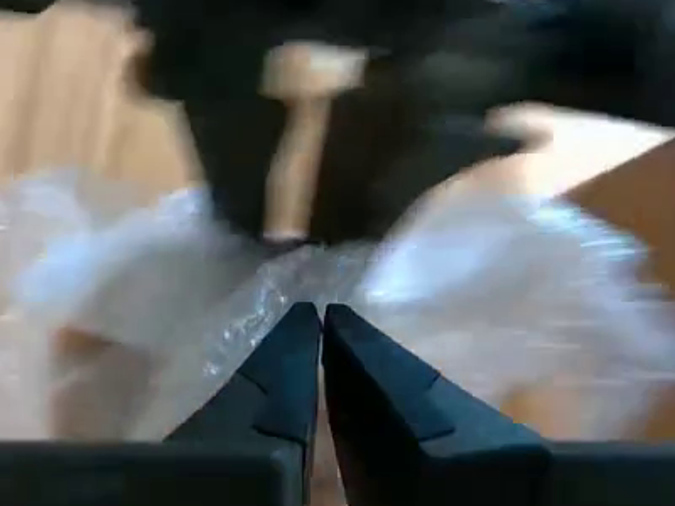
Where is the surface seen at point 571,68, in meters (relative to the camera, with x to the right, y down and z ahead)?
(0.042, -0.034, 0.104)

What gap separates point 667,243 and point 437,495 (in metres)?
0.24

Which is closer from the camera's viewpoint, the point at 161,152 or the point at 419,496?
the point at 419,496

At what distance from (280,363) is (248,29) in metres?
0.05

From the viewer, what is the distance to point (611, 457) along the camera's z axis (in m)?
0.04

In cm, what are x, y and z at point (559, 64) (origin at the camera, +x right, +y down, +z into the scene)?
(4.0, -3.4, 10.3)

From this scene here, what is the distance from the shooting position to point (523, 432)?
63 millimetres

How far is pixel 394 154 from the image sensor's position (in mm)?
111

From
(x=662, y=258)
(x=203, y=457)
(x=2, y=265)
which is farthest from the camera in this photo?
(x=662, y=258)

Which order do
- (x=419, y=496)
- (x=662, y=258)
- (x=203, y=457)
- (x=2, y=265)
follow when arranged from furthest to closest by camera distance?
(x=662, y=258) → (x=2, y=265) → (x=419, y=496) → (x=203, y=457)

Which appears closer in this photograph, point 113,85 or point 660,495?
point 660,495

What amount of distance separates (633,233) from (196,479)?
0.27m

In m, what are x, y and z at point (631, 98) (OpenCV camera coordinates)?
(0.054, -0.029, 0.107)

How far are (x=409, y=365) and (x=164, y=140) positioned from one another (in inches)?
7.26

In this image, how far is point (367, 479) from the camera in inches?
2.99

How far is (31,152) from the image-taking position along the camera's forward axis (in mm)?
210

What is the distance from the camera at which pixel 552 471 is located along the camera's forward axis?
0.04 metres

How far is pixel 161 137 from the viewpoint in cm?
22.9

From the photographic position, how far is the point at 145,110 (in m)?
0.23

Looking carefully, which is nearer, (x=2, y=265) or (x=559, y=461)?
(x=559, y=461)

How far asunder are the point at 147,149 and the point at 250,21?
0.16m

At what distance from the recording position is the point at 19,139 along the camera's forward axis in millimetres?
209

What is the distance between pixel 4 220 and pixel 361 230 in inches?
6.02
